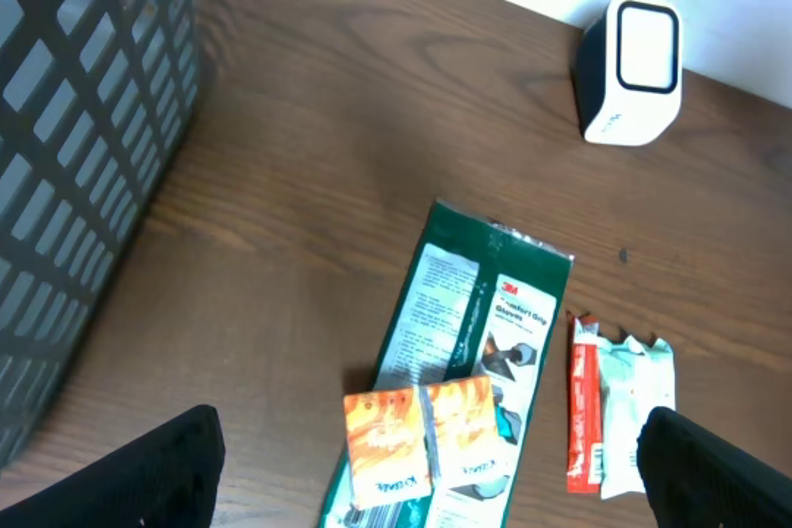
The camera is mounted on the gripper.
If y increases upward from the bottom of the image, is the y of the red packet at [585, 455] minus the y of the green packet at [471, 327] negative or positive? negative
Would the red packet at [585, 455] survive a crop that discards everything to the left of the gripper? yes
